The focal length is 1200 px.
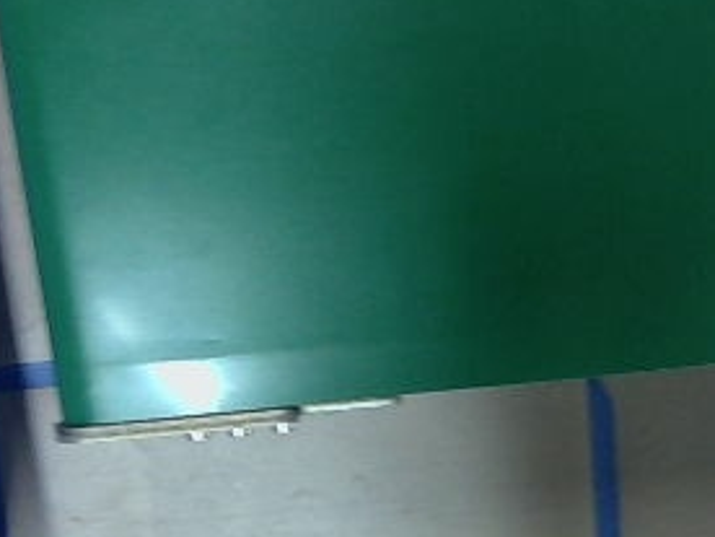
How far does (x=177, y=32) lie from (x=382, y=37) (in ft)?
0.209

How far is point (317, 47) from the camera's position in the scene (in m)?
0.388

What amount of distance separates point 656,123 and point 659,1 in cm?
3.7

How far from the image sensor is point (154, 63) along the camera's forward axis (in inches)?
15.34

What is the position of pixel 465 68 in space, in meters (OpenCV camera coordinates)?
(0.034, -0.062, 0.386)

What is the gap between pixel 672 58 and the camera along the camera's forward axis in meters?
0.383

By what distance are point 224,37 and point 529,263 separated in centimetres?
11.9

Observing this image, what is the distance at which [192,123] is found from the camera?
391 millimetres

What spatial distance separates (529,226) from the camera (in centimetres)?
38.8

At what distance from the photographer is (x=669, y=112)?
0.384 m

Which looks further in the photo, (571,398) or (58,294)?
(571,398)

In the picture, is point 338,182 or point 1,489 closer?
point 338,182

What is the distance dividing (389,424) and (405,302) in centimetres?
8.8

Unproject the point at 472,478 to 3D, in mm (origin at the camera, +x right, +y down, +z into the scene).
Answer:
(45, 82, 463)

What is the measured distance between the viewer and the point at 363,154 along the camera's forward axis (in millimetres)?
389

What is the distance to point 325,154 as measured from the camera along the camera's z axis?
1.279 ft

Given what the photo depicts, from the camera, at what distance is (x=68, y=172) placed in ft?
1.289

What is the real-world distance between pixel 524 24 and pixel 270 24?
0.079 metres

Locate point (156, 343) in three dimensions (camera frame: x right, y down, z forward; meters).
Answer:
(-0.065, 0.025, 0.395)

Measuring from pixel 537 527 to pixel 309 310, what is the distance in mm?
143
